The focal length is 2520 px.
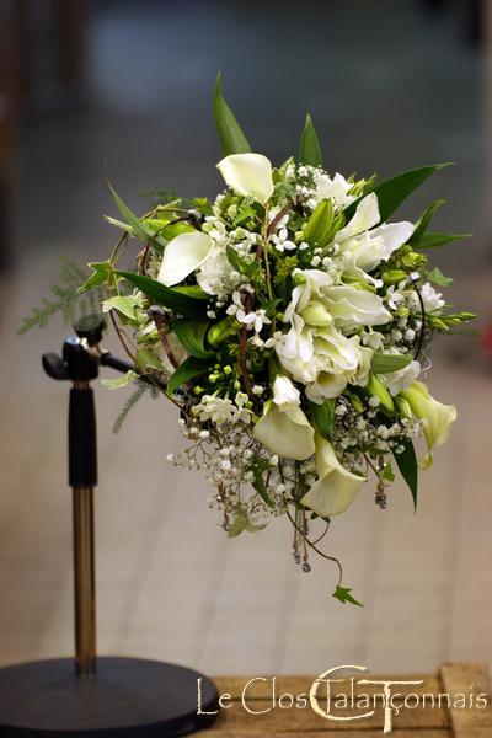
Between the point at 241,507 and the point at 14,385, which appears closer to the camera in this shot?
the point at 241,507

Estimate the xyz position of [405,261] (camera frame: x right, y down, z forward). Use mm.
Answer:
(237, -160, 3758)

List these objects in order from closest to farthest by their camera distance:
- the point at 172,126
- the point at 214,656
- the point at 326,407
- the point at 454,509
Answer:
the point at 326,407 → the point at 214,656 → the point at 454,509 → the point at 172,126

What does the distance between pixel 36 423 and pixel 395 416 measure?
6.12 metres

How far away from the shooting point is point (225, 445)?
3624mm

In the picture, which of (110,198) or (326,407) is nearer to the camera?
(326,407)

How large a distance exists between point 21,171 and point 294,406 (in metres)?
13.5

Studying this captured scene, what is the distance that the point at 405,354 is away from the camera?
362 cm

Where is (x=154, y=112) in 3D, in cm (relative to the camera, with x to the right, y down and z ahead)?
(-70, -197, 1938)

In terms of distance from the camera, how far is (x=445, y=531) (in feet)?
26.4

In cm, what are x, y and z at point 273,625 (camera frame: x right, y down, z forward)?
(8, 73, 720)

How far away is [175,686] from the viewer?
13.9 ft

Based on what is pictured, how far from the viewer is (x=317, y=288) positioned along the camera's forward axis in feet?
11.6

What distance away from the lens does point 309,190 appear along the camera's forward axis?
3.74 meters

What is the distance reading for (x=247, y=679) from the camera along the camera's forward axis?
4376 mm

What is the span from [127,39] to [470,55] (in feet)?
12.1

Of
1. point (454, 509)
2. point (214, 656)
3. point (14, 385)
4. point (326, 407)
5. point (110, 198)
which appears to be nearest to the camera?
point (326, 407)

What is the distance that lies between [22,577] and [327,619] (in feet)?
3.37

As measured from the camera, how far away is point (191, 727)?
407 cm

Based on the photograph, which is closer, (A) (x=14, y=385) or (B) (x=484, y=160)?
(A) (x=14, y=385)

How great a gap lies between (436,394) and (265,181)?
21.0 ft

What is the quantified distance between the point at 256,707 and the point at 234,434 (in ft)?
2.41

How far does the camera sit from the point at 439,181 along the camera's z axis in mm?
15894
